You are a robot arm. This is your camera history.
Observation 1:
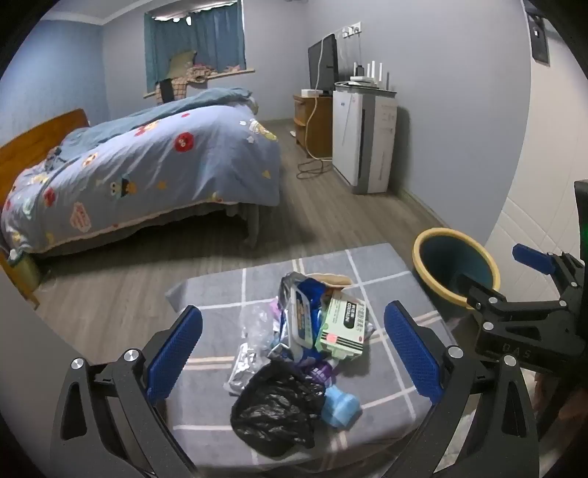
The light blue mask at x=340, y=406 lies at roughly 0.25 meters from the camera.
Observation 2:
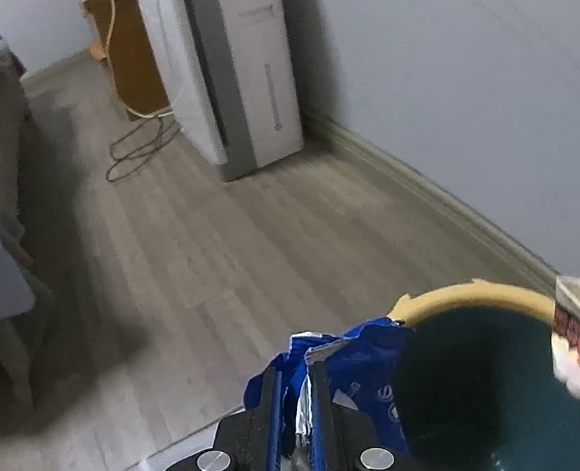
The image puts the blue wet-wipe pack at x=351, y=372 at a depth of 0.14 meters.
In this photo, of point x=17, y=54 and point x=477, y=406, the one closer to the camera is point x=477, y=406.
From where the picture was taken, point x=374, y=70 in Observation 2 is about 0.77 meters away.
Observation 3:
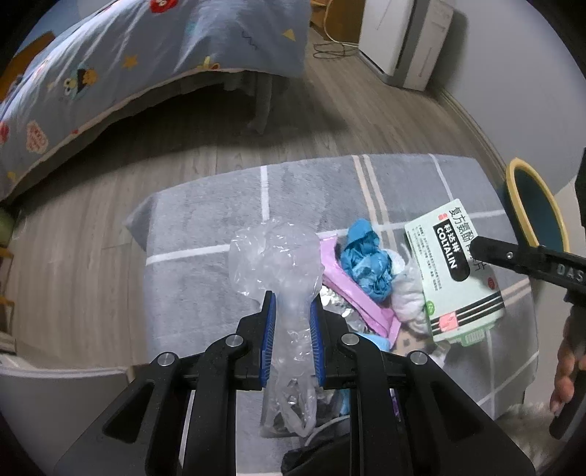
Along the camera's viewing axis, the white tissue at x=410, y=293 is 0.18 meters out.
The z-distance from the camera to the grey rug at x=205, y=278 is 0.21 meters.
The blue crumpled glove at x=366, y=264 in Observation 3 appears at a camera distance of 0.18 meters.
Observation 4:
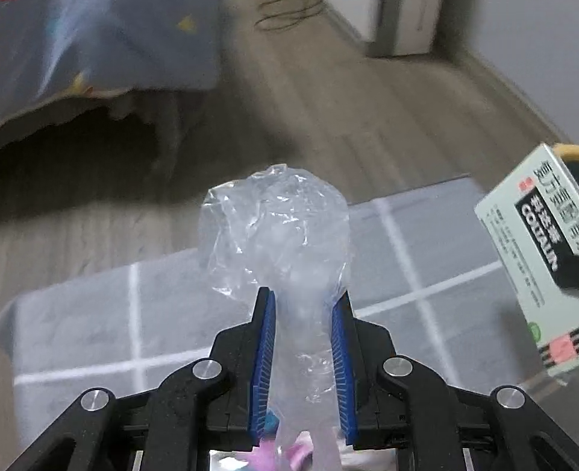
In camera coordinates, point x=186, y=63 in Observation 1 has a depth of 2.33 meters.
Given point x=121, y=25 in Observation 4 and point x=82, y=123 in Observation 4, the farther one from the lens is point x=82, y=123 in Observation 4.
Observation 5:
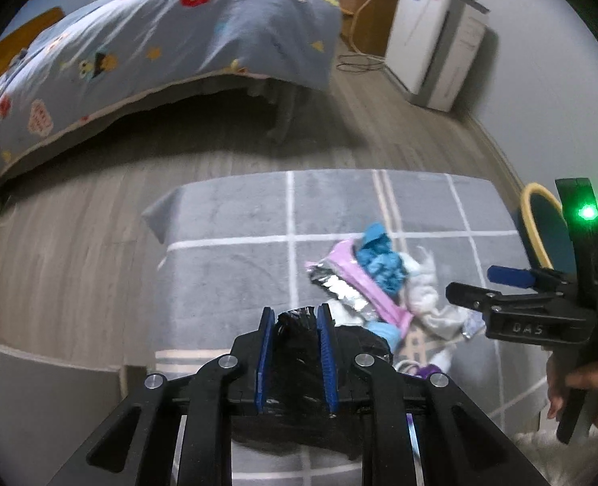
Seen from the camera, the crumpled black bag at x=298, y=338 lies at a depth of 0.11 meters.
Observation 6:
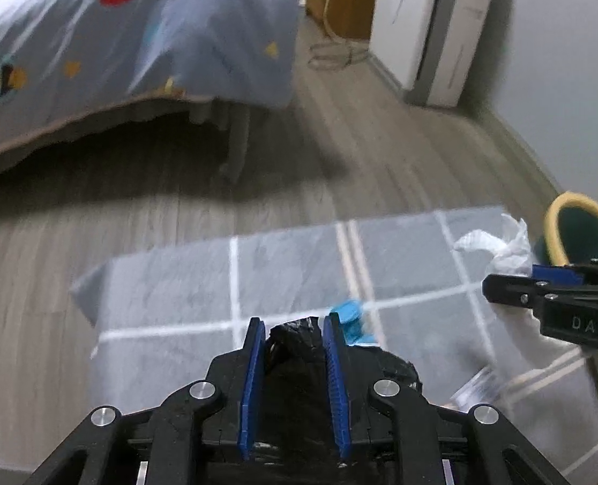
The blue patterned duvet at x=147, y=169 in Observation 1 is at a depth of 0.70 meters.
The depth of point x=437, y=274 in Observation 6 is 0.34 meters.
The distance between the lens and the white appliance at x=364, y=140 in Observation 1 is 1.03 meters.
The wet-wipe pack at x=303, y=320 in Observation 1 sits 0.33 meters from the camera.
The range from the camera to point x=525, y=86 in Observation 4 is 0.73 meters.
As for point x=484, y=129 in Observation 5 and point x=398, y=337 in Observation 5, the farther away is point x=484, y=129 in Observation 5.
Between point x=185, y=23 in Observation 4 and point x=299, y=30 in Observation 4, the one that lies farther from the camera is point x=299, y=30 in Observation 4.
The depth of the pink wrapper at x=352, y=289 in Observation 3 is 0.18 meters.
